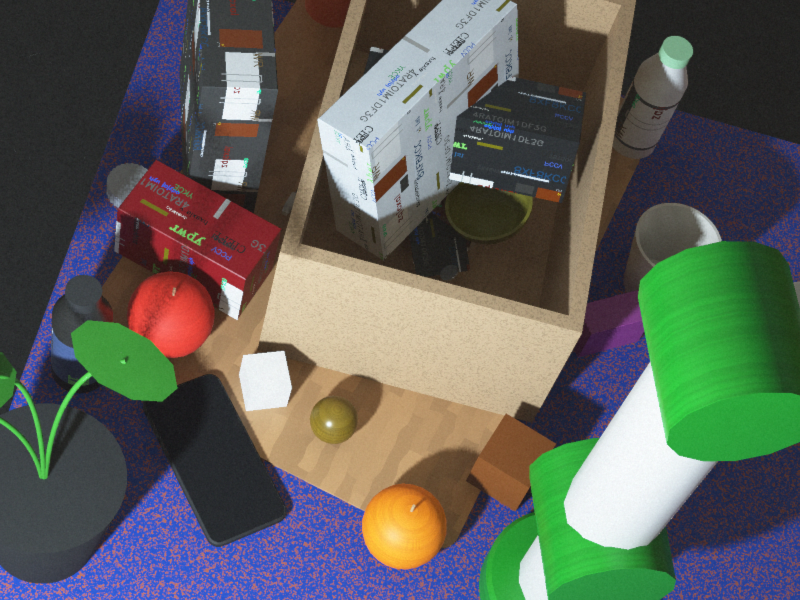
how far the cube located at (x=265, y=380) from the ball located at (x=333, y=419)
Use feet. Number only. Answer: 0.2
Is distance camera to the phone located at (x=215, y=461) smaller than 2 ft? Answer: Nope.
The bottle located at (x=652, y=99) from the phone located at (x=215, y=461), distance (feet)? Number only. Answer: 1.8
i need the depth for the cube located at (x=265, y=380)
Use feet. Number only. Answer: 4.9
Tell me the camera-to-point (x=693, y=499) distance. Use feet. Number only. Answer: 5.1
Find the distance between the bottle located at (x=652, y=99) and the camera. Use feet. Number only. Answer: 5.5
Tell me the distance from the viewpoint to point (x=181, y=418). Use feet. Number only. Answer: 4.9
